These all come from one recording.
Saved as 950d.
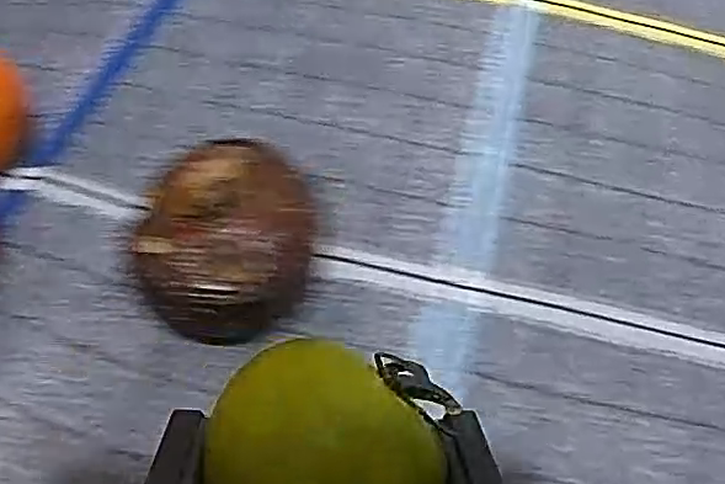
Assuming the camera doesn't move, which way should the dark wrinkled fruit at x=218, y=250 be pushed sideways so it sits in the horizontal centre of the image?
Right
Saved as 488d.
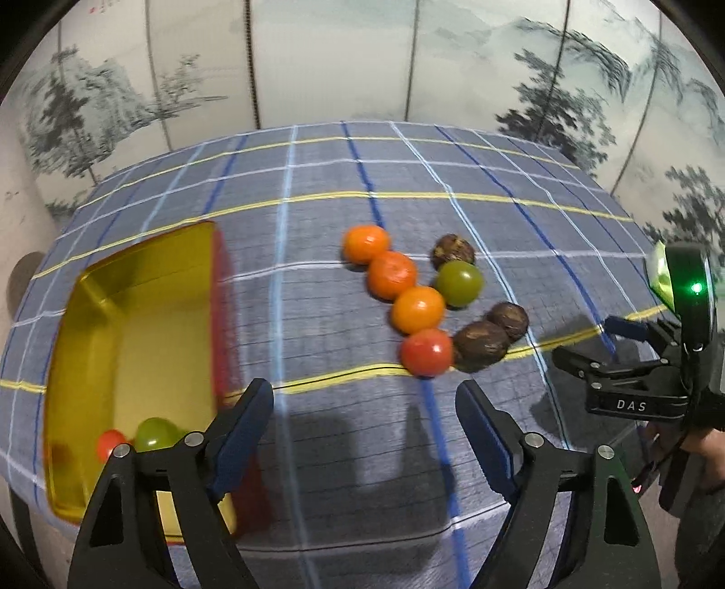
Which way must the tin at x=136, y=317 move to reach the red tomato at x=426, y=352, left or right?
Right
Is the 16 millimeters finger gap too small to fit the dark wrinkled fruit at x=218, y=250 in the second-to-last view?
Yes
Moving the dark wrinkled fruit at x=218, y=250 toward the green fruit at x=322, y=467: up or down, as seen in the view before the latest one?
Down
